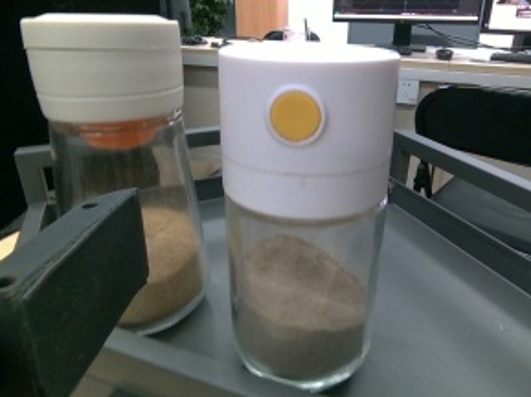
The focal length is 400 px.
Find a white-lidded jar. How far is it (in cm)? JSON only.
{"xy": [103, 57], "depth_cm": 17.0}
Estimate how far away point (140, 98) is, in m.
0.181
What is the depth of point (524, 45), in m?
1.672
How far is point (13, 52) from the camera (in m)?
1.319
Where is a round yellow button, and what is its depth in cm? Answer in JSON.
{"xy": [296, 113], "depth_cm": 13.4}
